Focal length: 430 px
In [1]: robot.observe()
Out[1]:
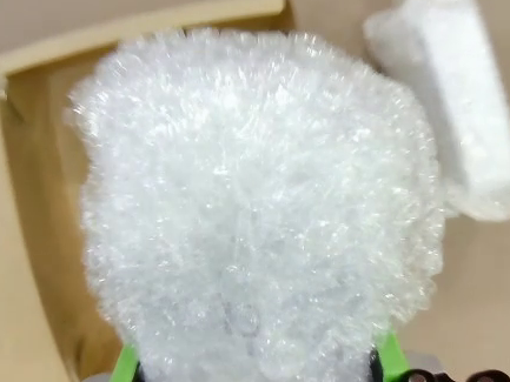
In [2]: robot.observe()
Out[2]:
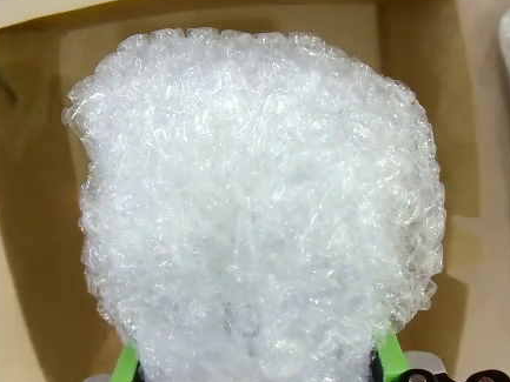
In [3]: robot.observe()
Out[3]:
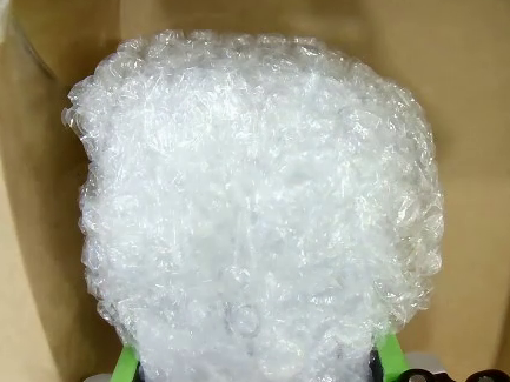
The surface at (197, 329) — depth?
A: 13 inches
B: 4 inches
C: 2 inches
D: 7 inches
B
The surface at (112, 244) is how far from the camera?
4 inches
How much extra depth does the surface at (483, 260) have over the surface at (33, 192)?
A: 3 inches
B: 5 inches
A
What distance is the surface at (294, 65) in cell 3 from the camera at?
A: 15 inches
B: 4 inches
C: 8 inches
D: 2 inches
B
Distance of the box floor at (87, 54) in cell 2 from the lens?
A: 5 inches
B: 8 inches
B
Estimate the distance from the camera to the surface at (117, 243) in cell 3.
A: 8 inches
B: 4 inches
B
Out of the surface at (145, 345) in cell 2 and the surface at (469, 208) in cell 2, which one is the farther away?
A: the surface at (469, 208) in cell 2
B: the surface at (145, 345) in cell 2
A
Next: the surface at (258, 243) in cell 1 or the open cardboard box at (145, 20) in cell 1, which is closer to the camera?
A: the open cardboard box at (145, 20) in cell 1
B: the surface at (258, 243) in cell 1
B
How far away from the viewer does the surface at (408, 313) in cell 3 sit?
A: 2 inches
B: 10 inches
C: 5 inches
C
